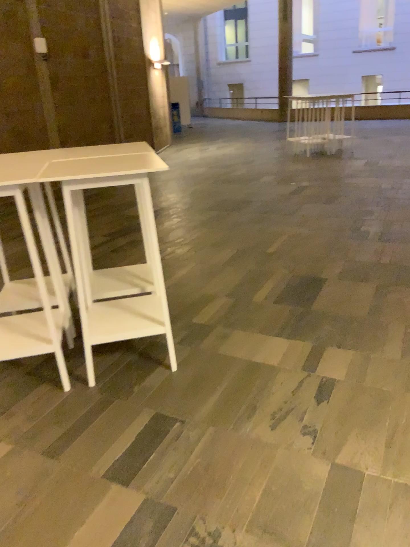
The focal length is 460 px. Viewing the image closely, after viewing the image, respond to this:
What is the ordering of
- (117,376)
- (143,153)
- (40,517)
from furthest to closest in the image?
(117,376) > (143,153) > (40,517)

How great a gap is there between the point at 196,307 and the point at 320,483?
5.69 feet

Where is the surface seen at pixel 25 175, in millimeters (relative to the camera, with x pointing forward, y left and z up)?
(2229, 872, 450)

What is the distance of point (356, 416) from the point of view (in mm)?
2184

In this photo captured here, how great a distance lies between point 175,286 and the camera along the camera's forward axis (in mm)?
3768

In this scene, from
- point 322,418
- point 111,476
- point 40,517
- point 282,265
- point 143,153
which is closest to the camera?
point 40,517

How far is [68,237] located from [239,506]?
1672mm

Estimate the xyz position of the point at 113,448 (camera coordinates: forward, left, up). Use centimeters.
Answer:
(209, 42, -83)

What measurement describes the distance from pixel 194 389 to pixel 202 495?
0.70 meters

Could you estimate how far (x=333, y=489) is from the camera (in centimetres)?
180

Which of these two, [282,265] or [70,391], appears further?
[282,265]

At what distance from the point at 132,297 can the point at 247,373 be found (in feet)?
2.97

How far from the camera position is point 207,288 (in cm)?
369

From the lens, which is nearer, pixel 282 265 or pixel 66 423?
pixel 66 423

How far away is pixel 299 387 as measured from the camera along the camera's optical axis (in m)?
2.43

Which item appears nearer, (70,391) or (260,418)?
(260,418)

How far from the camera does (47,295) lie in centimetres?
250

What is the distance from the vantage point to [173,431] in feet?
7.13

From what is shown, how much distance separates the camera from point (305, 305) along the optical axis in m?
3.31

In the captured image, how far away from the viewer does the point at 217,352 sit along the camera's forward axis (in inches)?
110

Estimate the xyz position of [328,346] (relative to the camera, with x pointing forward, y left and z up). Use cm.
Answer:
(278, -76, -48)

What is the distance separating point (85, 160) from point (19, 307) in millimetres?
1124

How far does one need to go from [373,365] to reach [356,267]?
153cm
